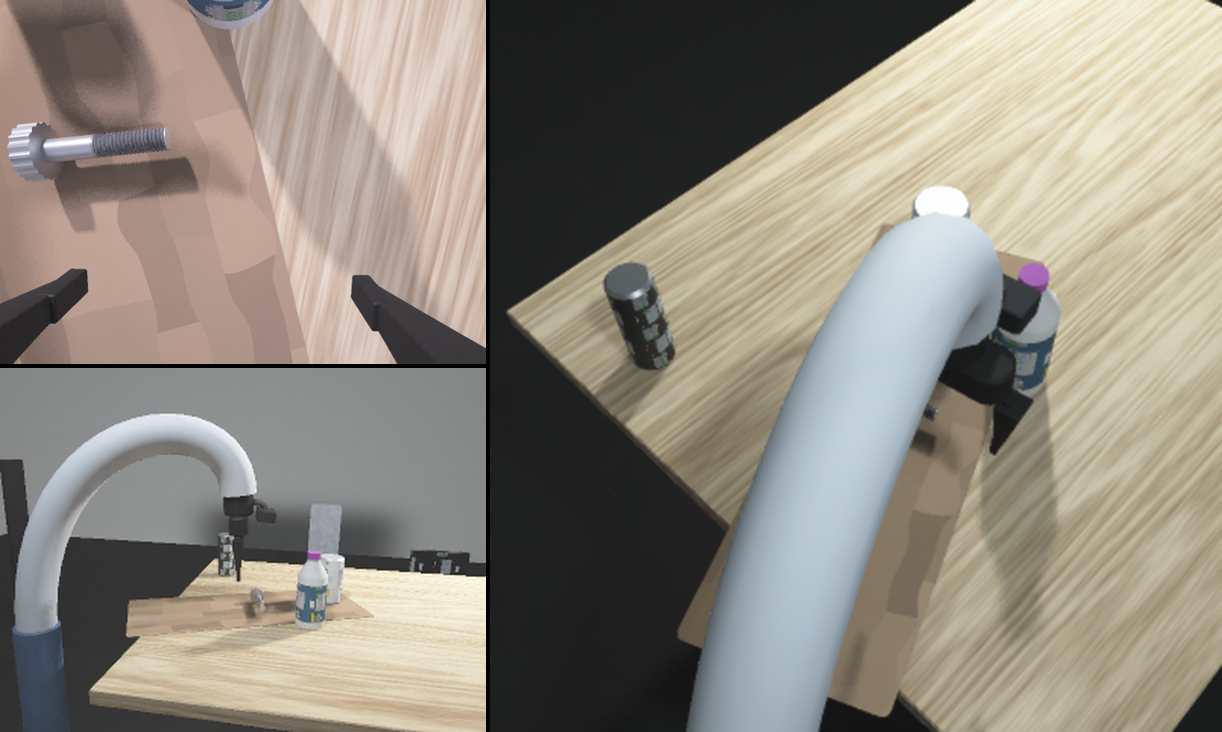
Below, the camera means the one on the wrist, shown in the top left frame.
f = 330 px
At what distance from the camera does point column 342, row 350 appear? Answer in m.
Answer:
About 0.253 metres
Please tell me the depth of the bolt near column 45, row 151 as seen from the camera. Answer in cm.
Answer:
About 21.1 centimetres
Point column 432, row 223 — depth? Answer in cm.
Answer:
About 24.1 centimetres
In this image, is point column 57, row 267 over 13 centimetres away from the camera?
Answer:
Yes
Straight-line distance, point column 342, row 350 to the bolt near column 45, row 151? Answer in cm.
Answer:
About 25.4 centimetres
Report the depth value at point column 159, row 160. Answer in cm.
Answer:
About 23.7 centimetres
